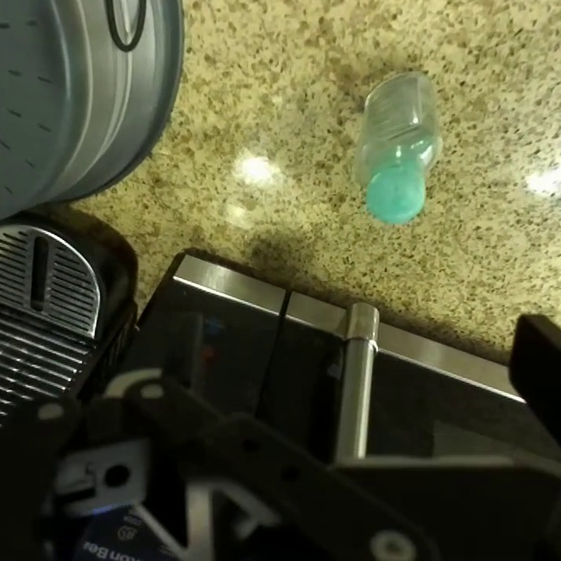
The microwave handle at (358, 383) and the green cap at (395, 195) are 10.8 cm apart.
The estimated depth of the green cap from the camera is 22.2 cm.
A grasp on the green cap requires a jaw opening of about 2.2 cm.
